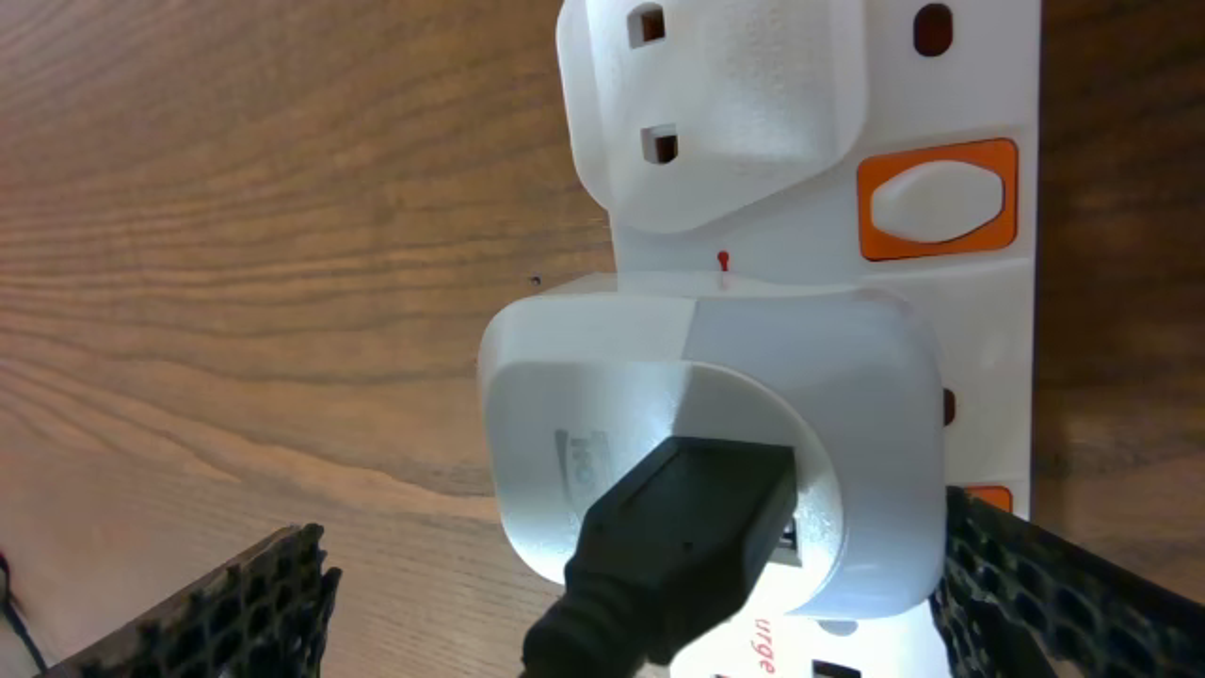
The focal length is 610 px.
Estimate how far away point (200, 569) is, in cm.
28.9
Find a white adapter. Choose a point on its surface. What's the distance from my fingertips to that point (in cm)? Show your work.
Where the fingertips would meet: at (595, 560), depth ≈ 9.5 cm
White adapter: at (804, 130), depth ≈ 8.7 cm
Ahead = object depth - fingertip depth = 8.7 - 9.5 = -0.8 cm
Right of the fingertips ≈ 3.0 cm
Down from the fingertips ≈ -6.4 cm
Straight-line distance = √(ahead² + right² + down²) = √((-0.8)² + 3.0² + (-6.4)²) = 7.1 cm
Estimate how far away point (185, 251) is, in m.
0.222
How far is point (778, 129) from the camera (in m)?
0.089
